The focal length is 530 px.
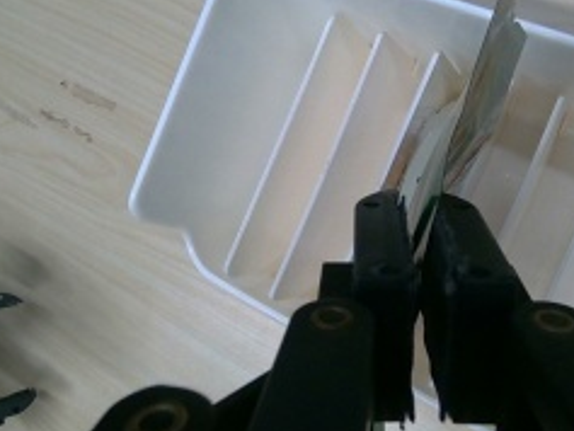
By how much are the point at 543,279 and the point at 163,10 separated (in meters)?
0.271

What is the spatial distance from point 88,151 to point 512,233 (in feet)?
0.872

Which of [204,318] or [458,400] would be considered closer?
[458,400]

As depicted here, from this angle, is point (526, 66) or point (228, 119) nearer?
point (526, 66)

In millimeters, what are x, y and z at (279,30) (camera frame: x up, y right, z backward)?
(85, -3, -241)

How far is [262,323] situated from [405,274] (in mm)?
232

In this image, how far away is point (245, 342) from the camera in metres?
0.304

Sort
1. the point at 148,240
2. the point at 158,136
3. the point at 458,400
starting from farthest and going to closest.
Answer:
the point at 148,240 > the point at 158,136 > the point at 458,400

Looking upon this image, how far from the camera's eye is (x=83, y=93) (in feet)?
1.181

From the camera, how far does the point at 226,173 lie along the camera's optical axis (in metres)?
0.260

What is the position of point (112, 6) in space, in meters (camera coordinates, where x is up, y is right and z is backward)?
(0.136, -0.111, -0.352)

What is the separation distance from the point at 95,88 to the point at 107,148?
1.64 inches

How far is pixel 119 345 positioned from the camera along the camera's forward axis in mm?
342

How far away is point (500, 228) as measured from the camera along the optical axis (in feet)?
0.795

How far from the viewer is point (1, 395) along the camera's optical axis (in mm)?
384

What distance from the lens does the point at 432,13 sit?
18.3 centimetres

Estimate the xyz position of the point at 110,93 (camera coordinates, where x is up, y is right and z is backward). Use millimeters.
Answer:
(79, -111, -351)

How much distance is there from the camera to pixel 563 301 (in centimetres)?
23.1

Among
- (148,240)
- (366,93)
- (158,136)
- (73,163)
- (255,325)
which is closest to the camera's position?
(158,136)

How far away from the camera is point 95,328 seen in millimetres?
350

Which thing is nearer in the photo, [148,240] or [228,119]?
[228,119]

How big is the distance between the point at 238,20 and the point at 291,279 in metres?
0.114

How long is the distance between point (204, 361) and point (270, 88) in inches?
6.36
